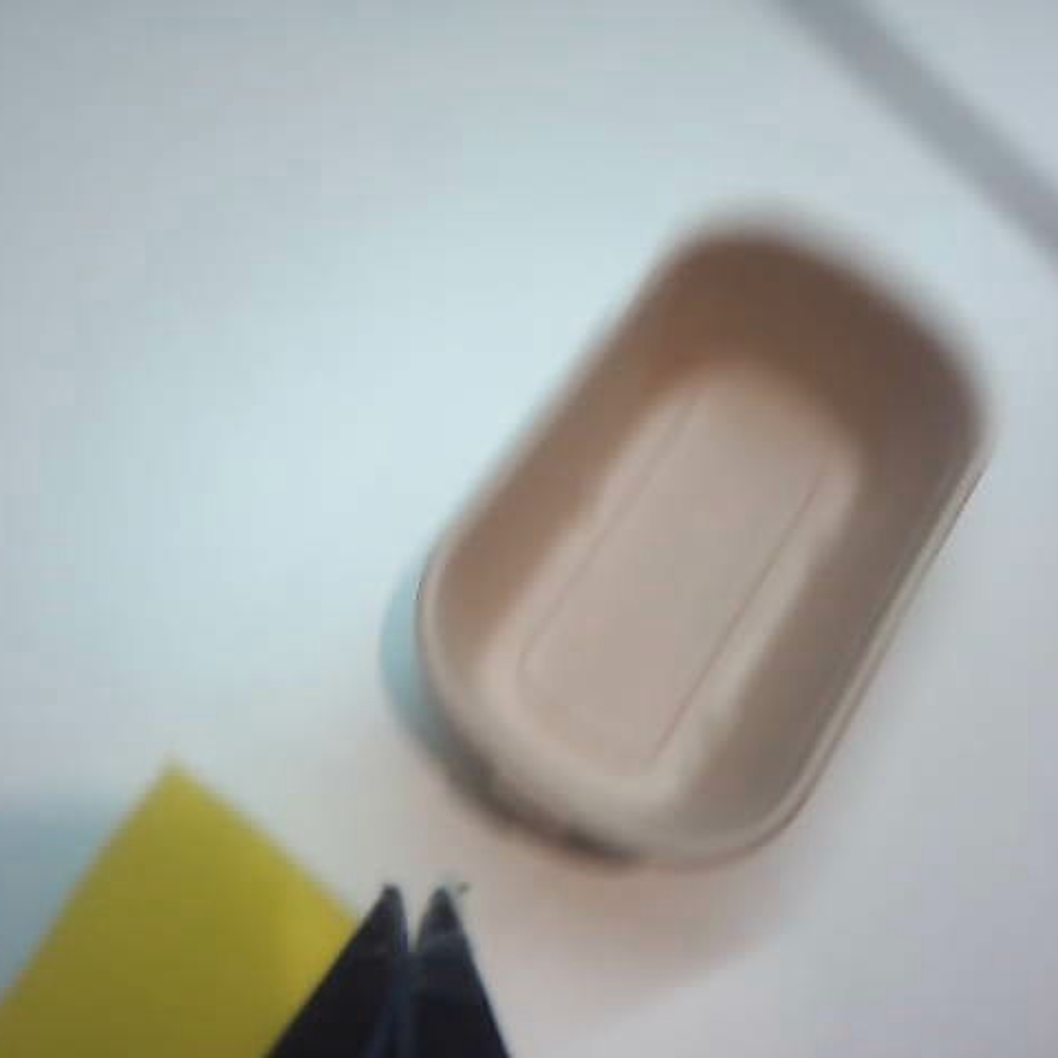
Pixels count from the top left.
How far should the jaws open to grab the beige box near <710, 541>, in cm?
Somewhere near 11.8 centimeters.

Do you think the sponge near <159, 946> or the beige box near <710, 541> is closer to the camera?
The sponge is closer.

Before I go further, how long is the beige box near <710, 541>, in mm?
Roughly 198 millimeters.

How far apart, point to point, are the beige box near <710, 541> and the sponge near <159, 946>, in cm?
Best guess: 19.8 centimeters.

